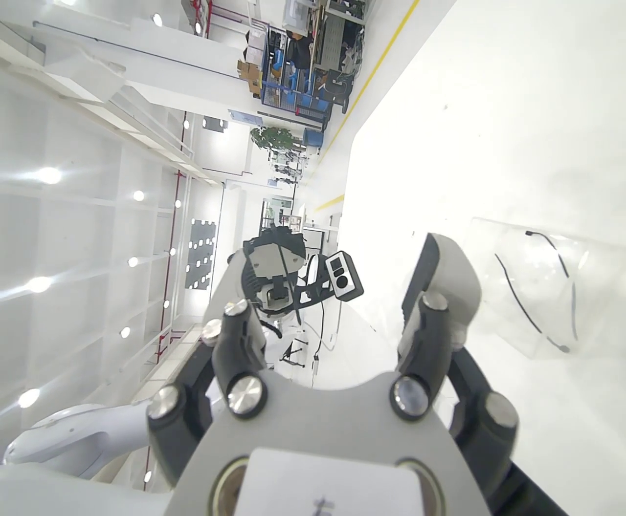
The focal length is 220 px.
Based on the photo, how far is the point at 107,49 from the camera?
401.5 centimetres

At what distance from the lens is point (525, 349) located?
0.200 m

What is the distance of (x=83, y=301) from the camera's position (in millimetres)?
4405

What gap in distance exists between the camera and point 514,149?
23.2 cm

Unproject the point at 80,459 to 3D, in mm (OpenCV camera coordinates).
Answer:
(-474, 413, 403)

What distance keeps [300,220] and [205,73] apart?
4019 mm

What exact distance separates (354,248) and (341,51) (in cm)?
433.1

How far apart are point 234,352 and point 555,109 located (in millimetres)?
311

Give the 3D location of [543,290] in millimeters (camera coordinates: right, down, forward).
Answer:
(186, 43, 192)

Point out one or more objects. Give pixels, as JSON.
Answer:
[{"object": "crinkly clear plastic bag", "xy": [528, 254]}]

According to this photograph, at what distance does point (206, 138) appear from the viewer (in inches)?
262.78

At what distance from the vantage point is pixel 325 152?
4.869 meters

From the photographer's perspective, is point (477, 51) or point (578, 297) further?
point (477, 51)

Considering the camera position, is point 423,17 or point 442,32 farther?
point 423,17

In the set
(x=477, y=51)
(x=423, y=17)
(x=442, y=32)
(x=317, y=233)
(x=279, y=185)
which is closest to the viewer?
(x=477, y=51)

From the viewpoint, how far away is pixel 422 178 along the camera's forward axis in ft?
1.246

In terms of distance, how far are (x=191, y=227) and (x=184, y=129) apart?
2957 mm

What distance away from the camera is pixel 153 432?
0.059 metres
